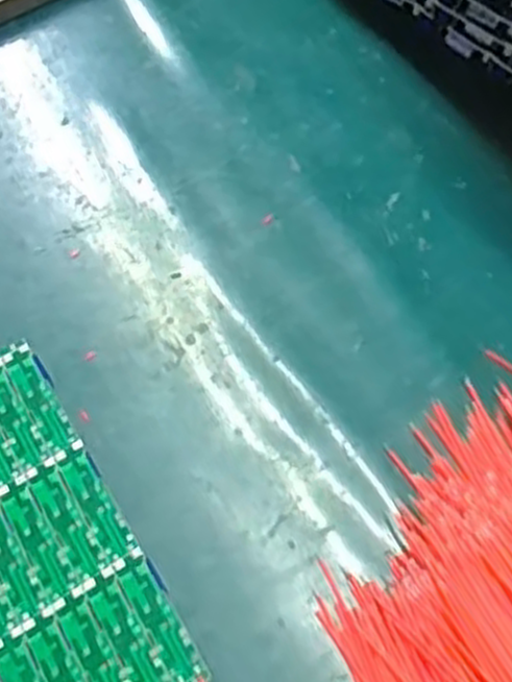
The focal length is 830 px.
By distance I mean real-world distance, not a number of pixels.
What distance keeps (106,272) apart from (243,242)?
5.7 centimetres

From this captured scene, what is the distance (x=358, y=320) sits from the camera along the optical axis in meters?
0.331

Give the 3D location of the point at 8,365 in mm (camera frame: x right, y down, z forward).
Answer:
(-89, 8, 297)

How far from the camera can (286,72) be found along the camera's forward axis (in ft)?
1.199

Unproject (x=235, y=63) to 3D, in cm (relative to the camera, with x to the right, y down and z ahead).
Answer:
(-0.9, -12.6, 36.2)

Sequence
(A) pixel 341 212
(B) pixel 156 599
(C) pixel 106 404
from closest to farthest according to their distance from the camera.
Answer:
1. (B) pixel 156 599
2. (C) pixel 106 404
3. (A) pixel 341 212

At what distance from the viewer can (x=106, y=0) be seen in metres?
0.371

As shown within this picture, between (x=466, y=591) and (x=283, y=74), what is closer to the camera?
(x=466, y=591)

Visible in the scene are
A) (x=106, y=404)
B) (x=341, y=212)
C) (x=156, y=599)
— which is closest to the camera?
(x=156, y=599)

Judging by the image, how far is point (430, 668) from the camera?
28.6 cm

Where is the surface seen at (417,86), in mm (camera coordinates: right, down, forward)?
(74, -116, 372)

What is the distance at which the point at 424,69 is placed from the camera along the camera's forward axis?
0.377 metres

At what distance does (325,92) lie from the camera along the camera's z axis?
0.364 m

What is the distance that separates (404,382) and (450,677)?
96 mm

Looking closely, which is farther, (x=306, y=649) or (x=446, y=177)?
(x=446, y=177)

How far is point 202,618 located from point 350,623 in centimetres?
4.8

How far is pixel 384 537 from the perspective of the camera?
0.995ft

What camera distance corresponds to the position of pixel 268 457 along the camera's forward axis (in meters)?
0.310

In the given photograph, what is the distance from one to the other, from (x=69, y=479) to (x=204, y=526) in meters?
0.050

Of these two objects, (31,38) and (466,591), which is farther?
(31,38)

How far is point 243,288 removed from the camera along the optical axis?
330 millimetres

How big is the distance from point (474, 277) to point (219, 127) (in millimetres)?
123

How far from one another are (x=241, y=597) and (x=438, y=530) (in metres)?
0.069
